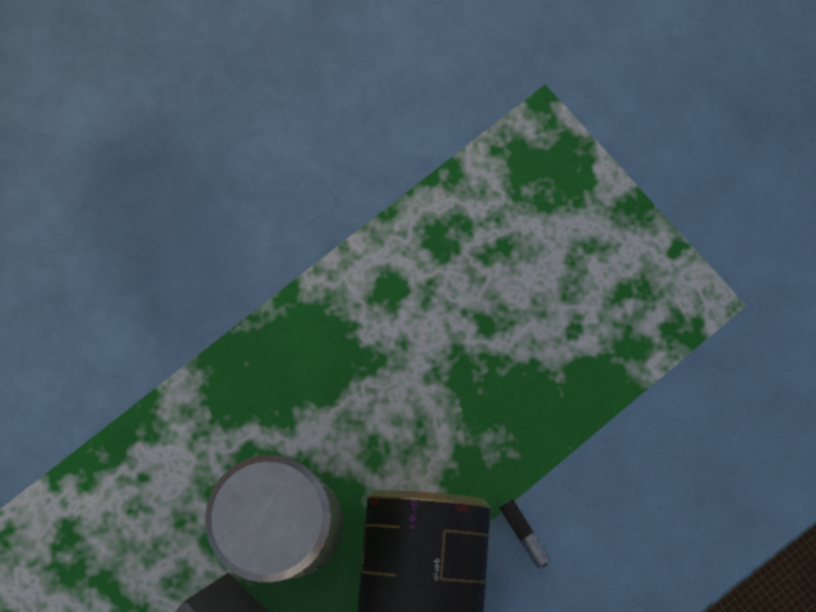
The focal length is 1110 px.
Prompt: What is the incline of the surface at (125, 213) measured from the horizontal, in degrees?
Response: 0°

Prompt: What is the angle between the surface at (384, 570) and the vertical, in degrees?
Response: 52°

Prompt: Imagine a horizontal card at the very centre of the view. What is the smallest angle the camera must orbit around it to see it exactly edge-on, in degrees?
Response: 77°

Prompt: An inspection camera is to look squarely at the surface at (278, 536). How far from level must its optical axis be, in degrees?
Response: 90°

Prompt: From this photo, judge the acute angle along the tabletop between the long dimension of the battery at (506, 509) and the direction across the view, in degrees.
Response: 58°

